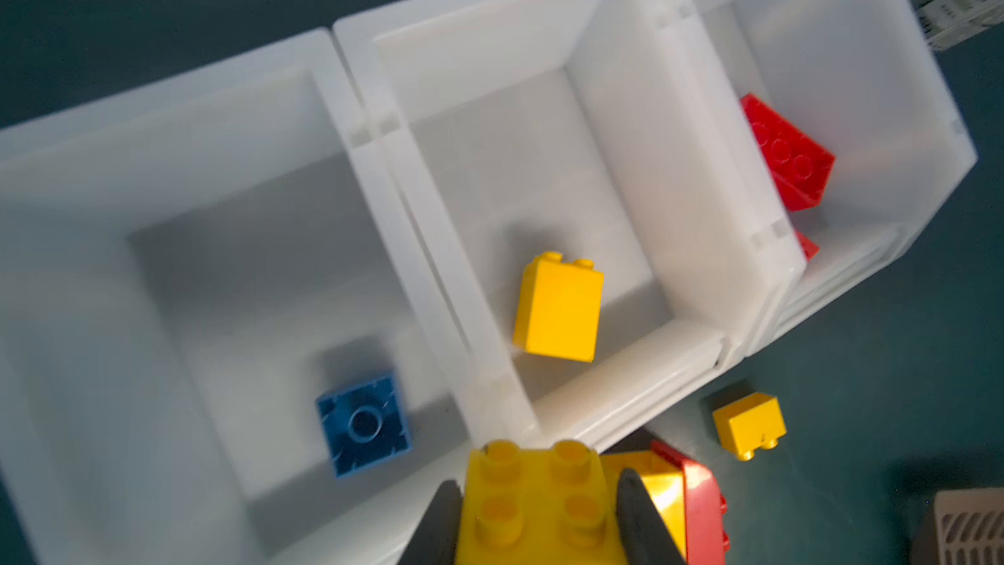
in the photo, does the red lego near 801,162 have to go down or up to get to the blue lego near 359,413?
Answer:
down
Which way, left or right, should the red lego near 801,162 be dragged across the image to reach the blue lego near 359,413?
Answer:
left
As the frame is displayed, does the red lego near 801,162 sit down or up from the yellow plastic brick near 750,424?
Answer:
up
Direction check: does moving the blue lego near 359,413 to the yellow plastic brick near 750,424 mean going left or right in the image?
Answer:
right
